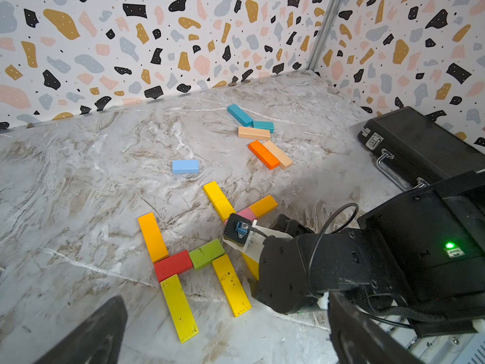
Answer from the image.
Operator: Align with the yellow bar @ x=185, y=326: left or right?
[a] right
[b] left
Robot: [b]
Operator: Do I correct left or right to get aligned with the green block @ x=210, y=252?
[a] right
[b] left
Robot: [b]
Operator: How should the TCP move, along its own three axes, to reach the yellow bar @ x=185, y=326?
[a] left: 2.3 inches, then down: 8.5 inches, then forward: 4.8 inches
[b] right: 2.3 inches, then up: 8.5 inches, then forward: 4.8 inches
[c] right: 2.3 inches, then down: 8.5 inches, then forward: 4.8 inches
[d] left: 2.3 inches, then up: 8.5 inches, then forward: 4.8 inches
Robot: [a]
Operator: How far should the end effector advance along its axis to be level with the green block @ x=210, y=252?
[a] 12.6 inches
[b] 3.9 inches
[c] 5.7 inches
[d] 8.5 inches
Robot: [d]
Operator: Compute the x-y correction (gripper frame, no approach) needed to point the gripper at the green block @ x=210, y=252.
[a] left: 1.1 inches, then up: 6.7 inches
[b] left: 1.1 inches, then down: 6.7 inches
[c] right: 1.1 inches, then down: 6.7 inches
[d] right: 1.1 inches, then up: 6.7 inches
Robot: [b]
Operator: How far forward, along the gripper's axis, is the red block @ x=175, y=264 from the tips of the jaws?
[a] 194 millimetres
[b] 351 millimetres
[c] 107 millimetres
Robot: [a]
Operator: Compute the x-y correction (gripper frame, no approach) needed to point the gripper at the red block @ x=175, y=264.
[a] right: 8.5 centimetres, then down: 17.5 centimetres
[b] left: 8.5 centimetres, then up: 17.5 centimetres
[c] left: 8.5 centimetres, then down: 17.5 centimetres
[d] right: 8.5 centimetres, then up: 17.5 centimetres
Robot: [c]
